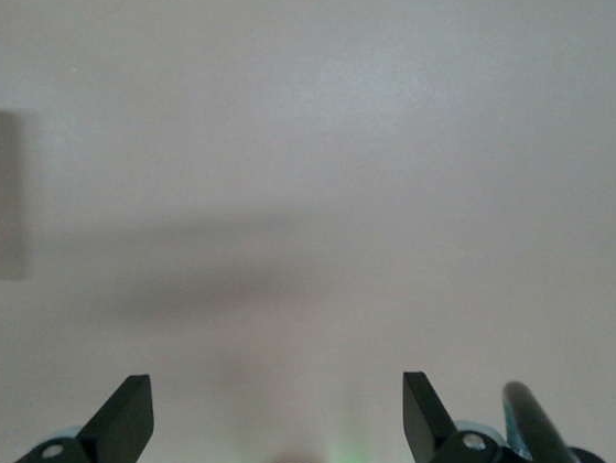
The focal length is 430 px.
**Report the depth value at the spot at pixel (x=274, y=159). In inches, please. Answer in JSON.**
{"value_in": 24.3}

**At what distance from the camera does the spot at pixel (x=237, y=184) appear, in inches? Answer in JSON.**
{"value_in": 24.6}

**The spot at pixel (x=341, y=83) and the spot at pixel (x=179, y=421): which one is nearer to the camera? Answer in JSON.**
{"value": "spot at pixel (x=341, y=83)"}

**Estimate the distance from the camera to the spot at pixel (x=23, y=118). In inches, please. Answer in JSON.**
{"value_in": 23.8}

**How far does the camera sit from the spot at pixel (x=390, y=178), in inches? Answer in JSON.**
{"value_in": 24.5}

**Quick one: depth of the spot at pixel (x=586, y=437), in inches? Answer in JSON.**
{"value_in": 27.7}

